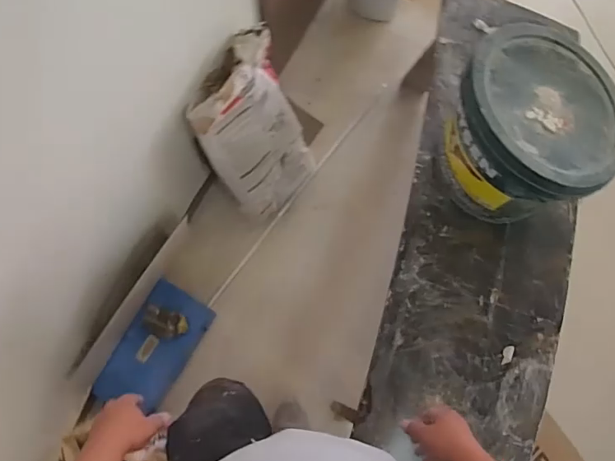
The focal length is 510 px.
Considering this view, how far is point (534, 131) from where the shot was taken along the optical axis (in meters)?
0.734

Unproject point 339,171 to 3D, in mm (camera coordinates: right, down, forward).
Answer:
(96, -177, 1496)

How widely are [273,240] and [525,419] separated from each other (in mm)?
853

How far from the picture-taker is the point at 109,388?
4.027 feet

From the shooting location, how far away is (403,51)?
151.8 centimetres

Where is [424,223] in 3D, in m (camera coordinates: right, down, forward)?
(0.236, -0.018, 1.007)

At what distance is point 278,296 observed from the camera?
1.457 m

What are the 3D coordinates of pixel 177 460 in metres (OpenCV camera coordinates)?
(-0.176, 0.313, 0.623)

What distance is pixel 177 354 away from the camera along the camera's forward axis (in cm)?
124.5

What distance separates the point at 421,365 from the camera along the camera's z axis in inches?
36.95

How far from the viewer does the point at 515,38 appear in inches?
29.97

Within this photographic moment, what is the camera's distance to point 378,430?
90.2 centimetres

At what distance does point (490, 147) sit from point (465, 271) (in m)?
0.333

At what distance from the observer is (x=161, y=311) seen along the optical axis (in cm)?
127.2
